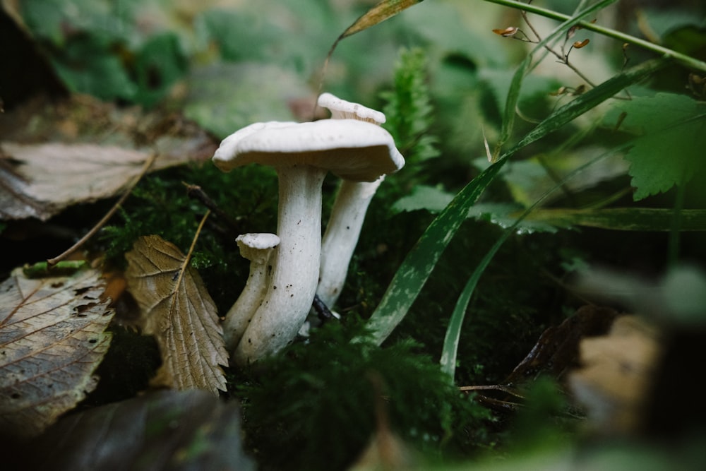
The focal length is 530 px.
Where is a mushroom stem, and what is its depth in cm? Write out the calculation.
Position in the image: (289, 265)
Edges: (266, 355), (311, 167)
Span in the image = √((311 − 266)² + (355 − 167)²) = 193 px
True span ≈ 5.6 cm
Depth = focal length × true span ÷ span in the image = 530 × 5.6 ÷ 193 = 15.4 cm
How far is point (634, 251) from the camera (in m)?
0.209
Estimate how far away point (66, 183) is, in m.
0.207
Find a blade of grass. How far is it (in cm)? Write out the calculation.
Position in the image: (468, 197)
Edges: (368, 320), (663, 59)
Span in the image = √((663 − 368)² + (320 − 59)²) = 394 px
True span ≈ 11.4 cm
Depth = focal length × true span ÷ span in the image = 530 × 11.4 ÷ 394 = 15.3 cm
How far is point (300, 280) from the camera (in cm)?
15.5
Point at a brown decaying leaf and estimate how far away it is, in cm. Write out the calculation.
Position in the image: (177, 316)
Edges: (145, 236), (212, 392)
Span in the image = √((212 − 145)² + (392 − 236)²) = 170 px
True span ≈ 4.8 cm
Depth = focal length × true span ÷ span in the image = 530 × 4.8 ÷ 170 = 15.0 cm
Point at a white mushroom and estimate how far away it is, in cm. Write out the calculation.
Position in the image: (300, 208)
Edges: (258, 359), (325, 119)
Span in the image = √((325 − 258)² + (359 − 119)²) = 249 px
True span ≈ 7.2 cm
Depth = focal length × true span ÷ span in the image = 530 × 7.2 ÷ 249 = 15.3 cm
